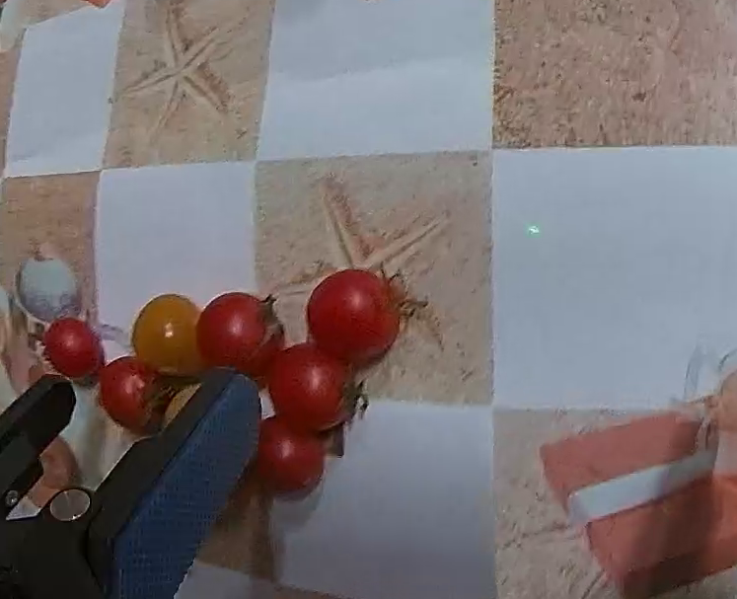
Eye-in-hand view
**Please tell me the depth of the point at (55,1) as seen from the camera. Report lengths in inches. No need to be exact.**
Its depth is about 8 inches.

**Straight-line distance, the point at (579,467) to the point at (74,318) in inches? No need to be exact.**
About 7 inches, straight-line.

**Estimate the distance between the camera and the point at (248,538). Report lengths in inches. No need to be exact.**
The camera is 7 inches from the point at (248,538).

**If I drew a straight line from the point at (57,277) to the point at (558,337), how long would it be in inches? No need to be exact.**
7 inches

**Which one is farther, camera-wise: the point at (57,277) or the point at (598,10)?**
The point at (57,277) is the more distant one.

